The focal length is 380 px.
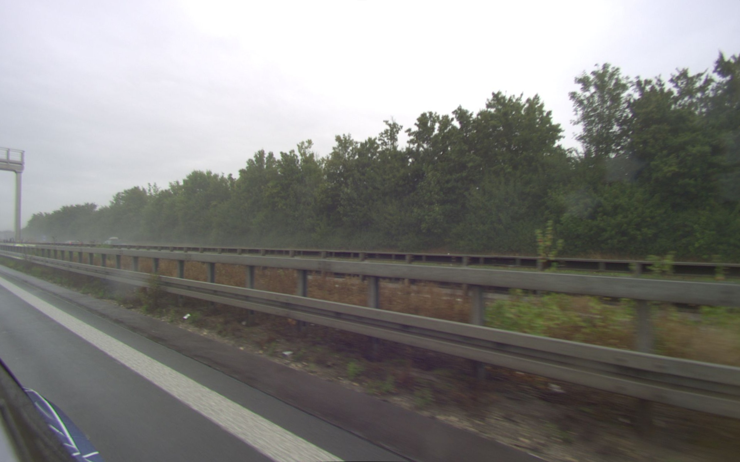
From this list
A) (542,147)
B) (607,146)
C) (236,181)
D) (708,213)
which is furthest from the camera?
(236,181)

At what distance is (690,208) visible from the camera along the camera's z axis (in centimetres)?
2302

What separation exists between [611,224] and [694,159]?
5.75m

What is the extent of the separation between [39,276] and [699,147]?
32.6m

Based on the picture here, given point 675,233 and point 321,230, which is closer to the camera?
point 675,233

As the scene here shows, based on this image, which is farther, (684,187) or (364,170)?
(364,170)

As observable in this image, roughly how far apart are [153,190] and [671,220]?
8298 cm

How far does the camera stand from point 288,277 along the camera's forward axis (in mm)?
8495

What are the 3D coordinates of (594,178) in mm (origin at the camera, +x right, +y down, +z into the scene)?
(15211, -3282, 25413)

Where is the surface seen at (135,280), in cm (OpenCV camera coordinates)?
(-526, 114, 883)

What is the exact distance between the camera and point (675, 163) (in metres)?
22.1

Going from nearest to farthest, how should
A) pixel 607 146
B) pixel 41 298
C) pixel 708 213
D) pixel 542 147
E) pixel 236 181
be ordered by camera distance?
pixel 41 298 < pixel 708 213 < pixel 607 146 < pixel 542 147 < pixel 236 181

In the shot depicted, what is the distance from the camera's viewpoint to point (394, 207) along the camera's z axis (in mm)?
36558

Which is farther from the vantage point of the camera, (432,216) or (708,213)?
(432,216)

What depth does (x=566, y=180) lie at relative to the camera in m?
26.3

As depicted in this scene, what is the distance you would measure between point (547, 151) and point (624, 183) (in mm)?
6533

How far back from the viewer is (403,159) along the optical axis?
36658mm

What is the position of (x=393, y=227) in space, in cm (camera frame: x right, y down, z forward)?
(266, -16, 3483)

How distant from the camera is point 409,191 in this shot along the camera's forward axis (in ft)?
117

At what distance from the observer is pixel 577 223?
25019 millimetres

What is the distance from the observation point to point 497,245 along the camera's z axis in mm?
28711

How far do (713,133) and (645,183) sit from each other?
4.19 metres

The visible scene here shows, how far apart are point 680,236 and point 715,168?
4051 millimetres
